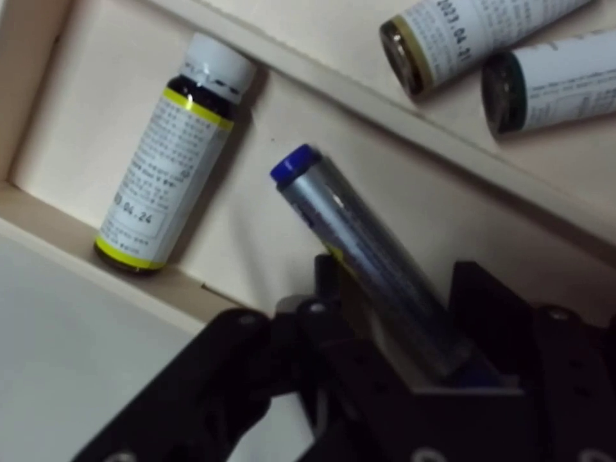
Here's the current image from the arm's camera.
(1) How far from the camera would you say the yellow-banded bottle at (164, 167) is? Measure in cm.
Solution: 14.4 cm.
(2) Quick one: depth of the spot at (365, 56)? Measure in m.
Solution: 0.153 m.
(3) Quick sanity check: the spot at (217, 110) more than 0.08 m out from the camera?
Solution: Yes.
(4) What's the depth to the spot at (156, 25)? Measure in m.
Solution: 0.157 m.
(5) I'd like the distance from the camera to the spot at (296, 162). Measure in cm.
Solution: 15.0 cm.
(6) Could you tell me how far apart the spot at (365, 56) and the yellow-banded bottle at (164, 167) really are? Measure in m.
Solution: 0.073 m.
